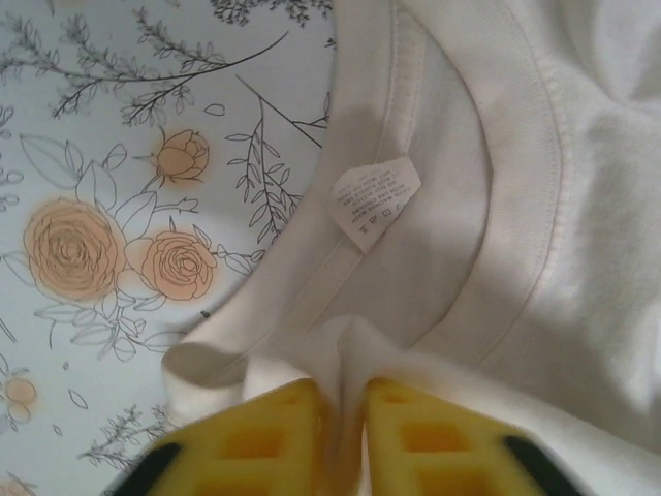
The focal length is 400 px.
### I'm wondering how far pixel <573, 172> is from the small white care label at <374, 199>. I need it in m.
0.062 m

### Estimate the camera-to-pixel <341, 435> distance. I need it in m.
0.078 m

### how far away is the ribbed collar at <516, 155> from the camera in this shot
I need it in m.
0.126 m

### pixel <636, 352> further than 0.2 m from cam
nope

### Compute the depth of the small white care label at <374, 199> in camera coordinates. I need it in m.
0.139 m

